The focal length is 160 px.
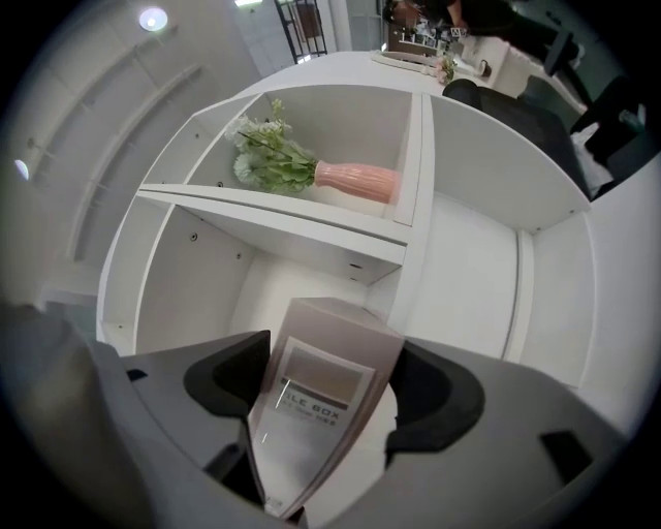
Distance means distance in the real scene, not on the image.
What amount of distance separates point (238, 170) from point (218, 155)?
4.5 cm

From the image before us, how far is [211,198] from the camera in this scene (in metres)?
0.161

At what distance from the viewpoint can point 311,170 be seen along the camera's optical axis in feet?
0.814

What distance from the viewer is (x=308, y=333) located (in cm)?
6.8

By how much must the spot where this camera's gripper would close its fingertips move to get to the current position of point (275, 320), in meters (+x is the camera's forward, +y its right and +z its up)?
(0.250, -0.124, -0.091)

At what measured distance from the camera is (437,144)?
0.242 m

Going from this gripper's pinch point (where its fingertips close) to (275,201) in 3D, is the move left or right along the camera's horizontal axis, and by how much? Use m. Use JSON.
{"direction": "left", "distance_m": 0.045}

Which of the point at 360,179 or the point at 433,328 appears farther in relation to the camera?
the point at 433,328

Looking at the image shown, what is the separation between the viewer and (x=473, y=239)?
33.1 centimetres

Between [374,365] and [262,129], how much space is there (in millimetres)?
343

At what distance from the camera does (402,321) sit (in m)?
0.102

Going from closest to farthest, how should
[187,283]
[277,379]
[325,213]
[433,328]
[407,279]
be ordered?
1. [277,379]
2. [407,279]
3. [325,213]
4. [187,283]
5. [433,328]

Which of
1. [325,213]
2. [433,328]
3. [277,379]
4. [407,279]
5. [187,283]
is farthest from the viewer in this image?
[433,328]

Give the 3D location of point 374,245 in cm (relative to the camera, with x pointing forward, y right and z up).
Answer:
(11.8, 3.5, 1.3)

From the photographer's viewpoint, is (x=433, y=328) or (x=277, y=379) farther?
(x=433, y=328)

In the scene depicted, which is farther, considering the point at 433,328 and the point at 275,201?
the point at 433,328

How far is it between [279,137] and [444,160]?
1.146ft

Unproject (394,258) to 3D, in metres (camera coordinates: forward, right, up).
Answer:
(0.114, 0.049, 0.002)

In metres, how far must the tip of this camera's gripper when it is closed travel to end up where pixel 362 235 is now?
0.082

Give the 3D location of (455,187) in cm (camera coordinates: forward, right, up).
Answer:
(32.0, 33.2, 19.4)

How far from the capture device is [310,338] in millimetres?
70

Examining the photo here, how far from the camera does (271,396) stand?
62 mm

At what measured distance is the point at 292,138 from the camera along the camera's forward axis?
1.106ft

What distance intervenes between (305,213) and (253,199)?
62mm

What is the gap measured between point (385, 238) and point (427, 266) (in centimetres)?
28.9

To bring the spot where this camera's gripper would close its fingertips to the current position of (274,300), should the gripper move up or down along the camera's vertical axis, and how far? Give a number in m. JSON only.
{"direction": "down", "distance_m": 0.042}

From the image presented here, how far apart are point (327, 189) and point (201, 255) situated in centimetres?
33.9
